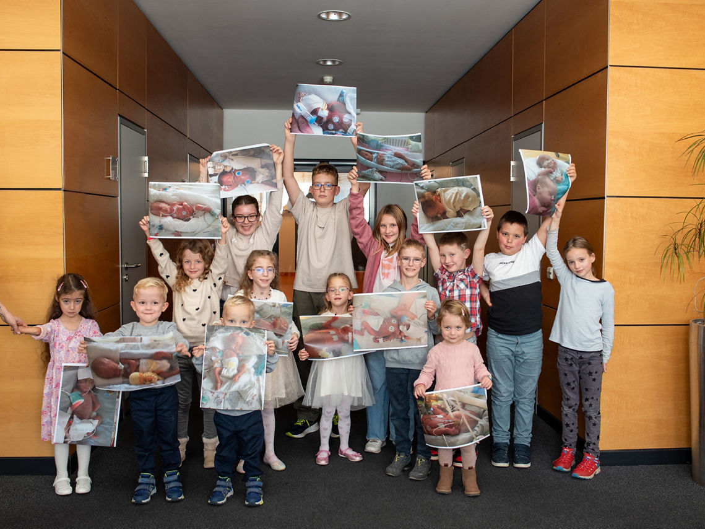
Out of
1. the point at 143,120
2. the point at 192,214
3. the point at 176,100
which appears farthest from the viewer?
the point at 176,100

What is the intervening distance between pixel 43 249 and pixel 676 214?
3.55m

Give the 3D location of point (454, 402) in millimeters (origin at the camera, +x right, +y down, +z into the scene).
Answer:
(492, 669, 2871)

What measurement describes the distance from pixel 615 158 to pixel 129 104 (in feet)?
10.7

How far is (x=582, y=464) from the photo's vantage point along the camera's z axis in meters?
3.29

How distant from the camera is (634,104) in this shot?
336cm

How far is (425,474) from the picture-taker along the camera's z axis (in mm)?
3213

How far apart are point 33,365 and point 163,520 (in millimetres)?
1176

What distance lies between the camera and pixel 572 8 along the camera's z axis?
3.79 meters

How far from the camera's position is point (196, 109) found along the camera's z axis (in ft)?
21.5

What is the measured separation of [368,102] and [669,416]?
5576mm

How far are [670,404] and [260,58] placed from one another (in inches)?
179

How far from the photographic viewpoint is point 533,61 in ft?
14.7

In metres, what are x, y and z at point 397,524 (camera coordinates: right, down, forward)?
(0.21, 1.20, 2.73)

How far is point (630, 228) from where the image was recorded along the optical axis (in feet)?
11.1

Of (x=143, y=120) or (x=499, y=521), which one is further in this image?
(x=143, y=120)

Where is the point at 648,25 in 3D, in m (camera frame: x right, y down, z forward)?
(1.67, -1.35, 3.35)

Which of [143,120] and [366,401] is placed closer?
[366,401]

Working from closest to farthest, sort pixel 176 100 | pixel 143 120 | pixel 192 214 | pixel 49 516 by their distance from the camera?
pixel 49 516
pixel 192 214
pixel 143 120
pixel 176 100

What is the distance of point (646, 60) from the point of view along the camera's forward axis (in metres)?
3.35

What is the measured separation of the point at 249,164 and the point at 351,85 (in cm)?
373

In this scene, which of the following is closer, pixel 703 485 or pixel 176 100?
pixel 703 485

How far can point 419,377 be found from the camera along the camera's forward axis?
10.00 ft
